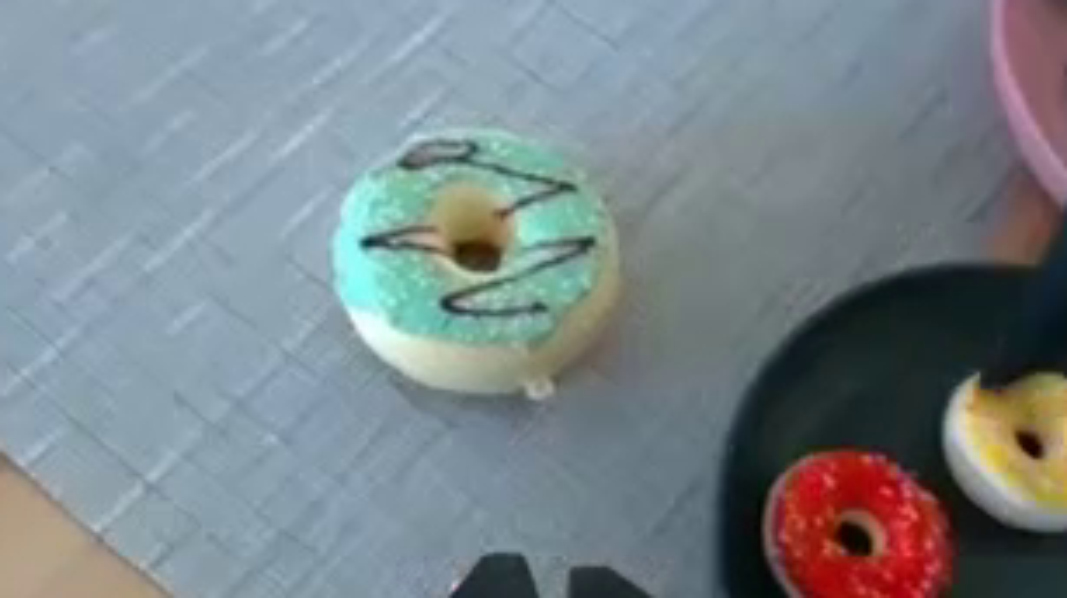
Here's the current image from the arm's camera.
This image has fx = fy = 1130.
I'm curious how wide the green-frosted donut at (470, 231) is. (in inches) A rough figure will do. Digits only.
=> 3
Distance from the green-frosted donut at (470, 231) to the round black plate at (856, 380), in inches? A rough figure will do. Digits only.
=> 5
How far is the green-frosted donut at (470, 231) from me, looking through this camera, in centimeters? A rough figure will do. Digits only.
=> 33
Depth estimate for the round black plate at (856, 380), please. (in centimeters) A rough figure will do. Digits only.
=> 33
